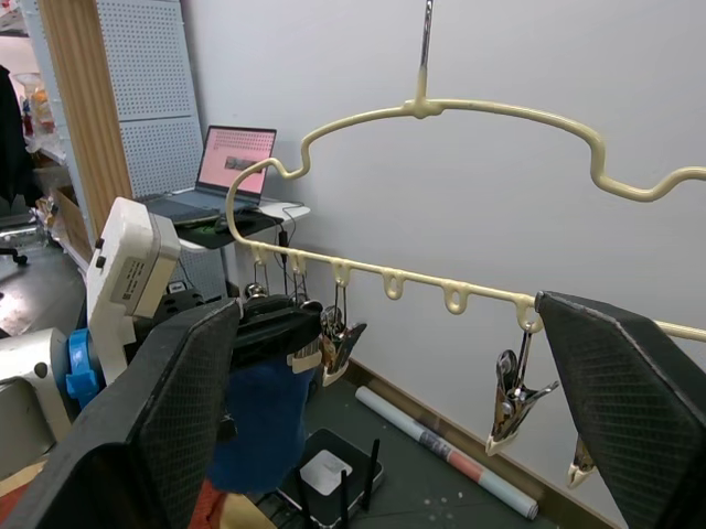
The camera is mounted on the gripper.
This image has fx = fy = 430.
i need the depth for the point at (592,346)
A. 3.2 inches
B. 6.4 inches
A
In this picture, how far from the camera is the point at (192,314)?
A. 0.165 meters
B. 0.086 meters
B
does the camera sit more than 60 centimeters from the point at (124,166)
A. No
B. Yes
A
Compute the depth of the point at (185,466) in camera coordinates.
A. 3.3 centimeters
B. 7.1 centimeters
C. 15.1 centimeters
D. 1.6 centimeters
B
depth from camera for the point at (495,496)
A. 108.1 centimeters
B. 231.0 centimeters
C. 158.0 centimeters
A
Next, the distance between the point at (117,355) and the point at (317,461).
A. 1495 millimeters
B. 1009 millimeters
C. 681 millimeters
B
